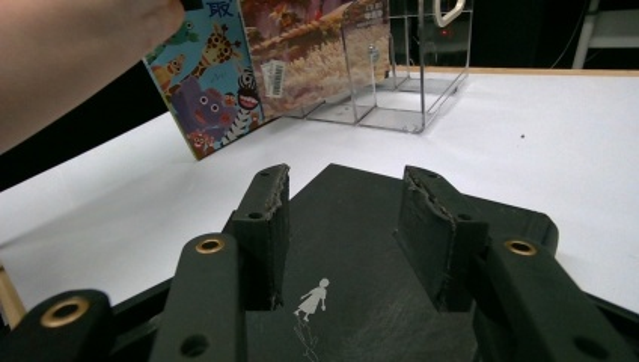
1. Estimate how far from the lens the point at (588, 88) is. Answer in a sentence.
The estimated depth of the point at (588, 88) from the camera is 34.4 centimeters.
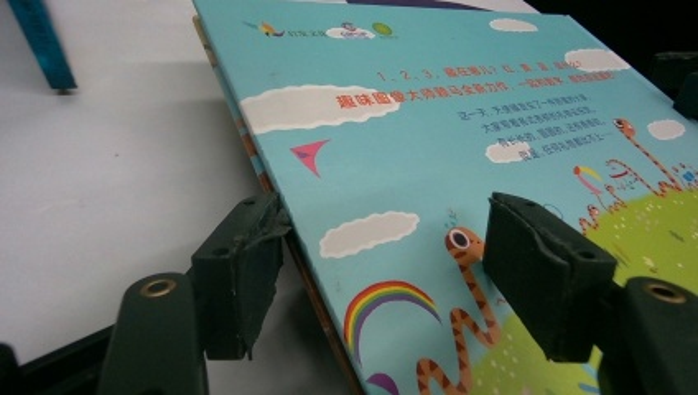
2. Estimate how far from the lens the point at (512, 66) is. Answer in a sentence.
The estimated depth of the point at (512, 66) from the camera is 19.0 centimeters.
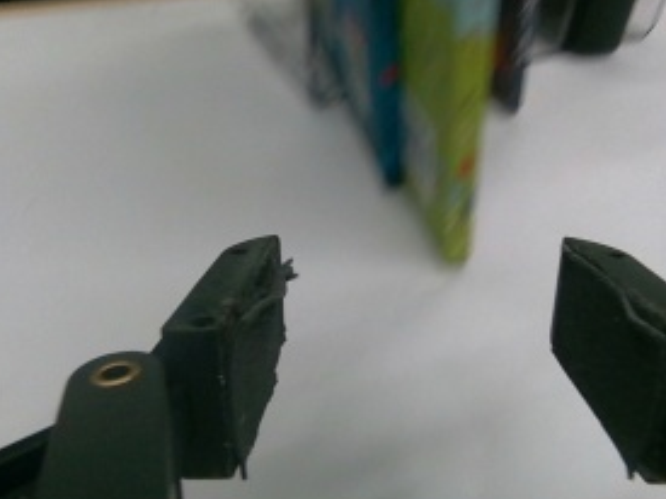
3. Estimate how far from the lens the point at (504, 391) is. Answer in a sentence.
The estimated depth of the point at (504, 391) from the camera is 15.0 centimeters.
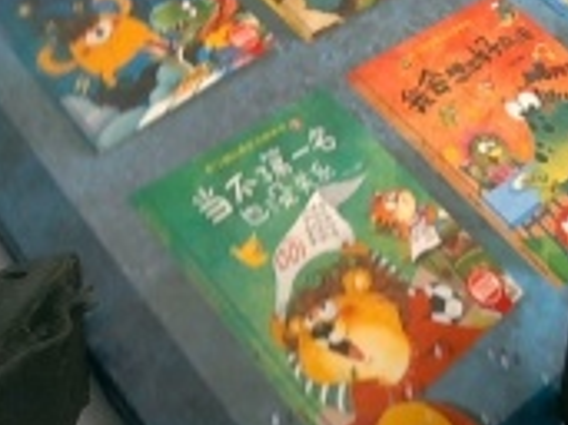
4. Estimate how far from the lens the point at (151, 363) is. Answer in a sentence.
The estimated depth of the point at (151, 363) from the camera is 10.2 centimeters.
